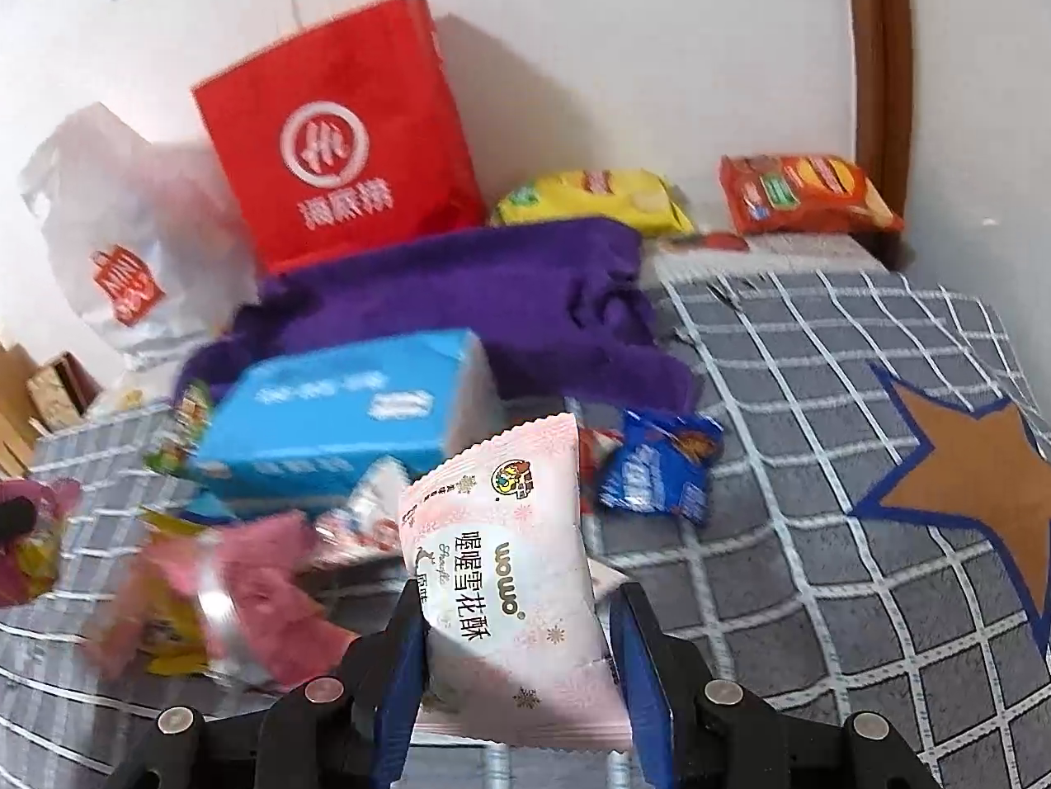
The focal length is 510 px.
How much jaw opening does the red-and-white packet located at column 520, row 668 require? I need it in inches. I'd put it at 1.4 inches.
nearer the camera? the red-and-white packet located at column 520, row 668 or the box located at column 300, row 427 Closer: the red-and-white packet
